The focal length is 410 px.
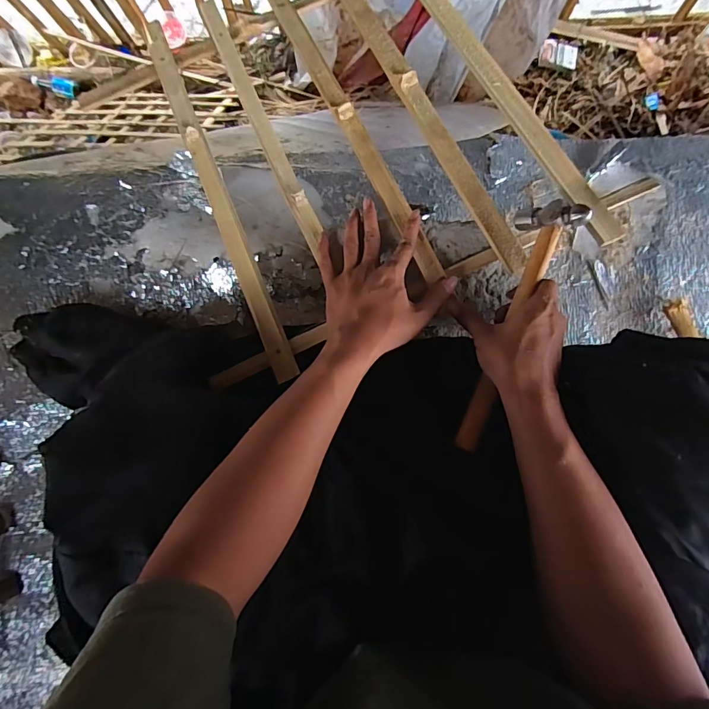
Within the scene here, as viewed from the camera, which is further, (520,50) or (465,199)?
(520,50)

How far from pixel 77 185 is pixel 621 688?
0.774 metres

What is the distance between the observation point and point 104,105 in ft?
3.906

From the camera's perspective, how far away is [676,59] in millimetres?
1059

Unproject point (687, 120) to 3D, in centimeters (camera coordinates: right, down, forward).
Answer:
(82.6, -58.0, 102.6)

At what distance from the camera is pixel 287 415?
345 mm

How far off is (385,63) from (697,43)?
1.080 metres

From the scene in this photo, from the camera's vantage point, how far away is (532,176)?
1.862 ft

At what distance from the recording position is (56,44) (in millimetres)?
1252

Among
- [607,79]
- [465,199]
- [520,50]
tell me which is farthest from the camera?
[607,79]

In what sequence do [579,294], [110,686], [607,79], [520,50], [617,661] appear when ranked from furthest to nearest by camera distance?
[607,79], [520,50], [579,294], [617,661], [110,686]

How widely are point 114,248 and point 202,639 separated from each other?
47.9 centimetres

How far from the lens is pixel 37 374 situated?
19.92 inches

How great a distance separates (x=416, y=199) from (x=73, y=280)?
46.6cm

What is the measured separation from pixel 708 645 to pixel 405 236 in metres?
0.430

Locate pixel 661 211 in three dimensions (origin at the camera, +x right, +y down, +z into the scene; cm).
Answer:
(40.8, -19.0, 54.9)

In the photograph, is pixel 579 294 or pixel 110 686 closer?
pixel 110 686

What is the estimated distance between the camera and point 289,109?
1.174 meters

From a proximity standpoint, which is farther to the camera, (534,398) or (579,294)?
(579,294)

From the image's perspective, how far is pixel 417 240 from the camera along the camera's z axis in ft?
1.503

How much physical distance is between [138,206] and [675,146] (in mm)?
738

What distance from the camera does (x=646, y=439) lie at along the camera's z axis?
334mm

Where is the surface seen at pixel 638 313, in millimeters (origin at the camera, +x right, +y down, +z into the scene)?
(371, -53, 539)
